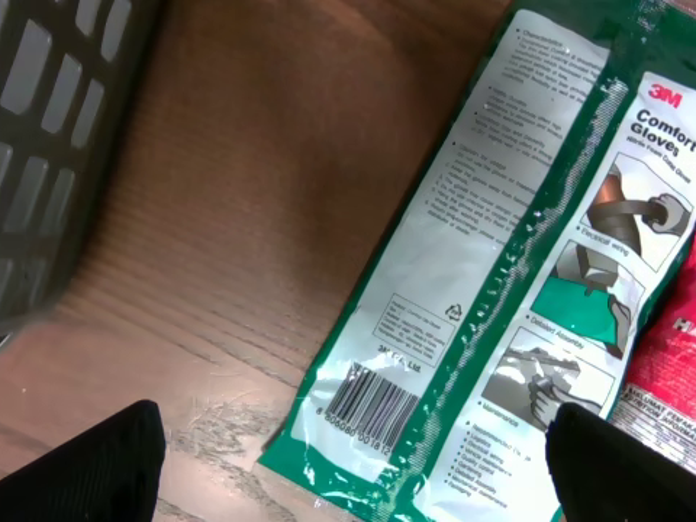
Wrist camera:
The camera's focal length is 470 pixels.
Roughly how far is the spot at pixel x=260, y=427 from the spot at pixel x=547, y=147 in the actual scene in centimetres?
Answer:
20
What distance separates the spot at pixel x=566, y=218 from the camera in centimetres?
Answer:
22
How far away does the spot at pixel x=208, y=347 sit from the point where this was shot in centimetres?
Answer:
24
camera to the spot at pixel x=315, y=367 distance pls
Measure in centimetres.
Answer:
23
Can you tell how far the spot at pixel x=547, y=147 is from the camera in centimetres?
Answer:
23
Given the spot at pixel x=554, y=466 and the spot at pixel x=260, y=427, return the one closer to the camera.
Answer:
spot at pixel x=554, y=466
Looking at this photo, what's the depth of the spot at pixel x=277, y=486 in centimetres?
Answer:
23
